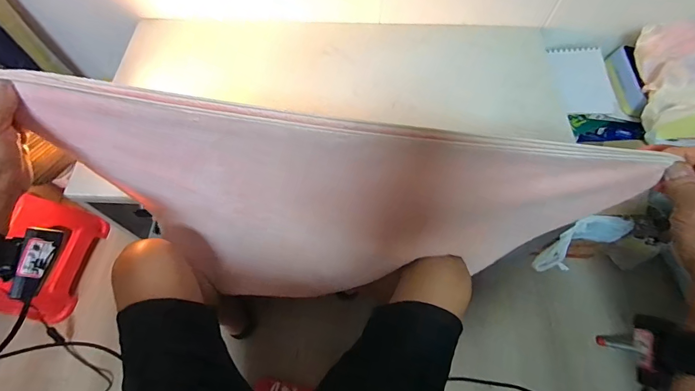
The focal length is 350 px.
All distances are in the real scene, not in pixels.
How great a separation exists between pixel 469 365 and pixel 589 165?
0.770m

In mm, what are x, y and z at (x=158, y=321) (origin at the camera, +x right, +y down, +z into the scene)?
(-296, 196, 541)

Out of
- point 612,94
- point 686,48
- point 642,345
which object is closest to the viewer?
point 642,345

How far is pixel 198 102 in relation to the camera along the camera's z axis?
354 mm

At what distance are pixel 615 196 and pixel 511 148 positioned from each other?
0.476 feet

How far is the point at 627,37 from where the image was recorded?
84.1 centimetres

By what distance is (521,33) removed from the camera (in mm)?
872

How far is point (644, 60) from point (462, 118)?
0.468 m

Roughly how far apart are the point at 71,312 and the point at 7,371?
6.55 inches

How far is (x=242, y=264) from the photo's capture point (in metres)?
0.744

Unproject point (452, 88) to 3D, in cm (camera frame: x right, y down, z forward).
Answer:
(22.9, -23.5, 77.0)

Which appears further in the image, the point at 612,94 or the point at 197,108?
the point at 612,94

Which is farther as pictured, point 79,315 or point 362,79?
point 79,315

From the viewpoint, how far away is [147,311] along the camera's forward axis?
54.0cm

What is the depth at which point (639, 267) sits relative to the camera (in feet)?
3.318

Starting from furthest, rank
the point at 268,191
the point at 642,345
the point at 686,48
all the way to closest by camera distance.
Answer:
1. the point at 686,48
2. the point at 268,191
3. the point at 642,345

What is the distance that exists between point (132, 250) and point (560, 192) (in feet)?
2.000

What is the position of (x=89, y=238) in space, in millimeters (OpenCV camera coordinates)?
(-729, 122, 977)

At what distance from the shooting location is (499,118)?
2.295 feet

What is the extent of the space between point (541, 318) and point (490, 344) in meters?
0.158

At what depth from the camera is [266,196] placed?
0.571 m

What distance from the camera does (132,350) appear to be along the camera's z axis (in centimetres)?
52.0
